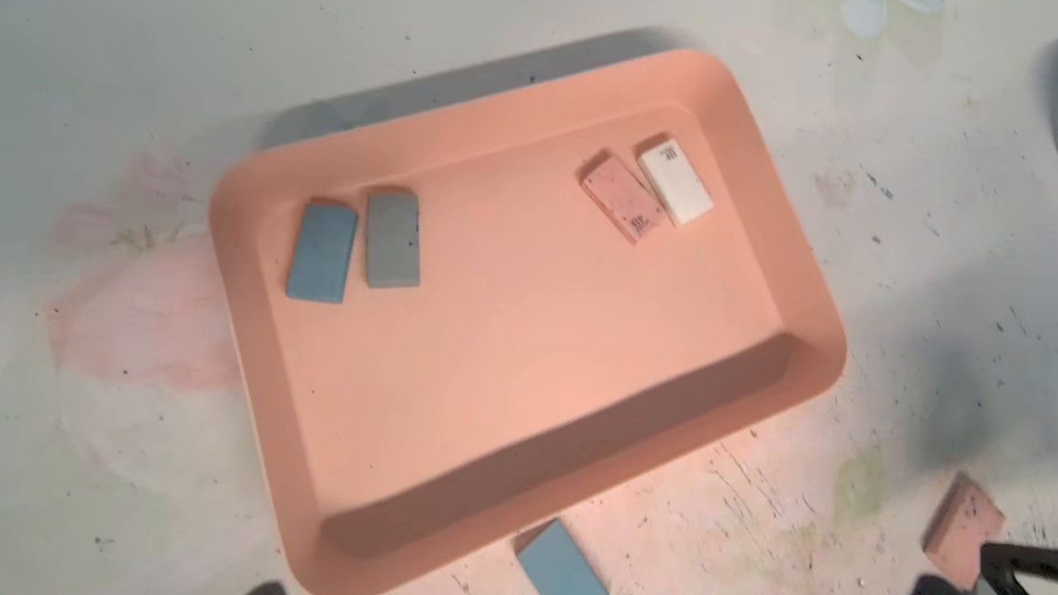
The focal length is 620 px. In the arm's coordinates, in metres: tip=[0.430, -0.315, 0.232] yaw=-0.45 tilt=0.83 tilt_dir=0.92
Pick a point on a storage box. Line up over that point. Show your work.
Storage box: at (816, 351)
Spot straight below the gripper: (498, 510)
Offset right in the image ~ 0.162 m
Offset up in the image ~ 0.072 m
Image right, in the arm's axes = (cos(yaw), sin(yaw)) = (cos(-0.45), sin(-0.45)) = (0.900, -0.435)
Image up, in the arm's axes = (-sin(yaw), cos(yaw)) = (0.435, 0.900)
Move = offset right * image right + offset up * image up = 0.162 * (0.900, -0.435) + 0.072 * (0.435, 0.900) = (0.177, -0.006) m
Target = tip + move = (0.430, -0.315) + (0.177, -0.006) = (0.607, -0.321) m
Distance to move = sqrt(0.177**2 + (-0.006)**2) = 0.177 m
Lined up to begin with (within 0.02 m)? 0.177 >= 0.02, so no
